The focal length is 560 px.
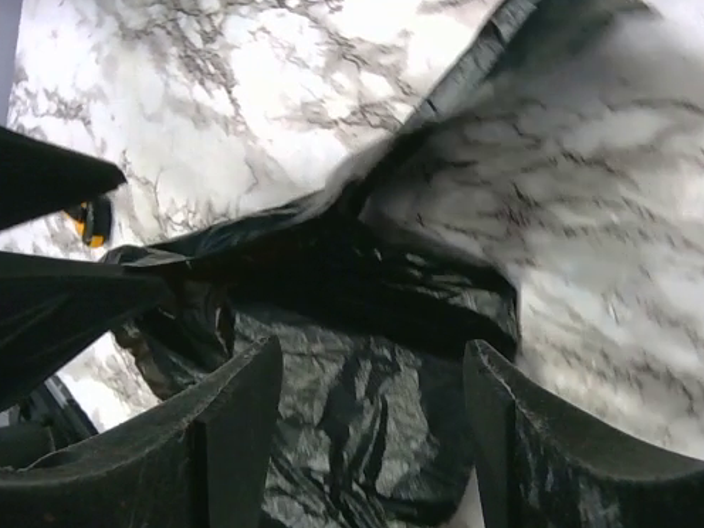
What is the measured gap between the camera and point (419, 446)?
0.653 ft

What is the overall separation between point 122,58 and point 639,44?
14.52 inches

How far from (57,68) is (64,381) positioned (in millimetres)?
274

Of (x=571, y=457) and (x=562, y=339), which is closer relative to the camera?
(x=571, y=457)

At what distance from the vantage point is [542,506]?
71mm

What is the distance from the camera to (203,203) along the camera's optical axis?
0.358 m

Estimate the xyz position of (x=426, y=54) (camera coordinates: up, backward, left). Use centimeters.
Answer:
(9.2, -24.5, -3.3)

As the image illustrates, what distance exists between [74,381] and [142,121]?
23.6 centimetres

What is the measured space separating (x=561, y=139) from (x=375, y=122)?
0.092 metres

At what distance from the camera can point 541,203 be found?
209mm

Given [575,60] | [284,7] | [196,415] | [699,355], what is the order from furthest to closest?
[284,7] → [575,60] → [699,355] → [196,415]

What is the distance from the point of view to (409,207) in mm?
251

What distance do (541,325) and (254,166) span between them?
0.621 feet

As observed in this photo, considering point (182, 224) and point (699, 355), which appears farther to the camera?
point (182, 224)

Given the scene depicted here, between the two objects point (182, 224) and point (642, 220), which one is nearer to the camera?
point (642, 220)

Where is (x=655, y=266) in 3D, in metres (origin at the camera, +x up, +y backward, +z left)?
(-0.001, -0.181, -0.103)

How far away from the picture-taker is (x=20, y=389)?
0.207 metres

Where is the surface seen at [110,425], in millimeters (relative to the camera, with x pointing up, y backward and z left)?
(-127, -447, 190)

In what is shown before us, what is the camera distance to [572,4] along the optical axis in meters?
0.200

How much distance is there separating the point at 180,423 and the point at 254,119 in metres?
0.258

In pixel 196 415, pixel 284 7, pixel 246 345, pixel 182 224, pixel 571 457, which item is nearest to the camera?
pixel 571 457

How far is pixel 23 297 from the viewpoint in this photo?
192mm

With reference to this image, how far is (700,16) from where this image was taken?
173mm
